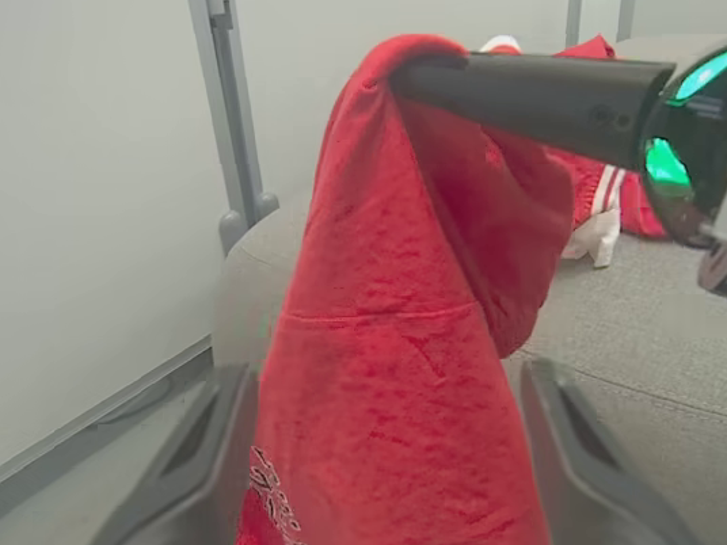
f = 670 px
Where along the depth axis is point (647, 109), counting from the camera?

155 mm from the camera.

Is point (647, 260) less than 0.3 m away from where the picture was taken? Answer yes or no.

No

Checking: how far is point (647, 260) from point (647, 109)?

Approximately 369 mm.

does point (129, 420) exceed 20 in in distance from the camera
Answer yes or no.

Yes

